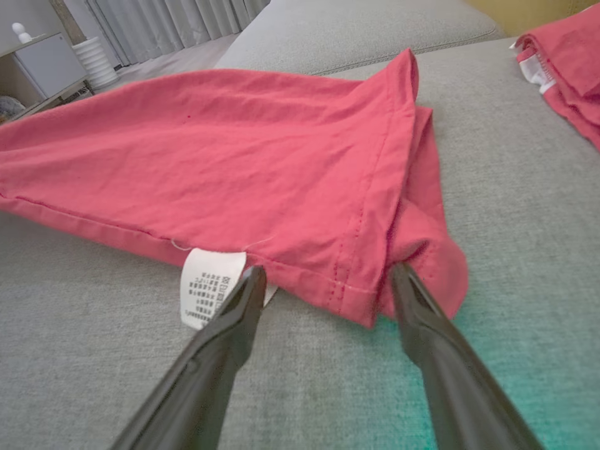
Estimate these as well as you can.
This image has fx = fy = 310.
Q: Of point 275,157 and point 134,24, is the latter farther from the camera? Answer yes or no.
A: Yes
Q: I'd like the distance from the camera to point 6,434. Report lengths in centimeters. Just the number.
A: 12.1
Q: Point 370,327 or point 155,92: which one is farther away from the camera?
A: point 155,92
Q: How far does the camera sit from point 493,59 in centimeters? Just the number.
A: 24.5
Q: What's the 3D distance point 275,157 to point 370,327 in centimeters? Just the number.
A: 9.9
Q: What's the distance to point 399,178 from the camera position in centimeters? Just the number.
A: 12.3
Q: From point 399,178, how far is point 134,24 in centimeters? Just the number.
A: 420.4
